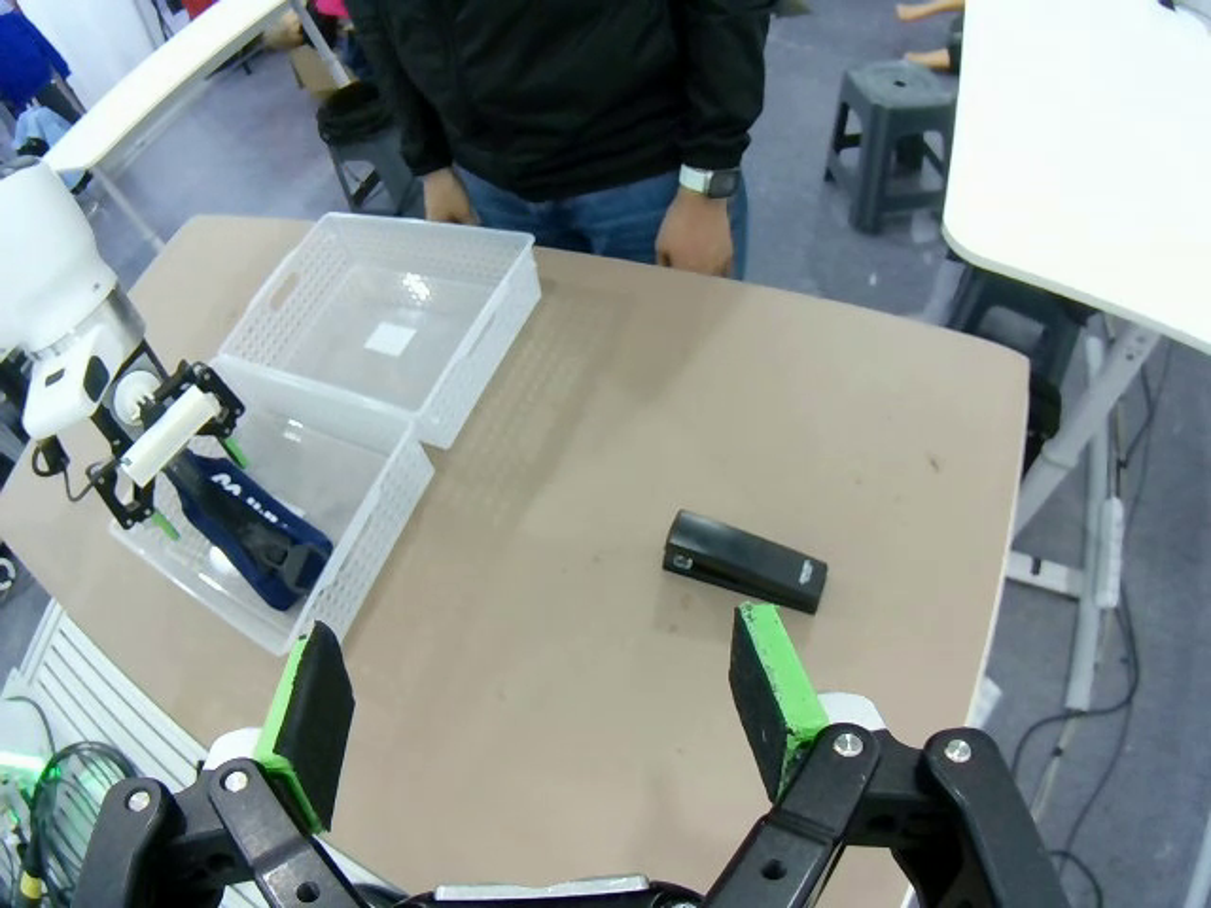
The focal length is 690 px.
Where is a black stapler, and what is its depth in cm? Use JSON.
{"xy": [708, 549], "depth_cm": 45.7}
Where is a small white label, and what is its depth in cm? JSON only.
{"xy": [388, 339], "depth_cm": 68.1}
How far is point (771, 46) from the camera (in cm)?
240.2
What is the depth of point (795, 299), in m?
0.609
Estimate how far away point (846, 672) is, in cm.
44.5
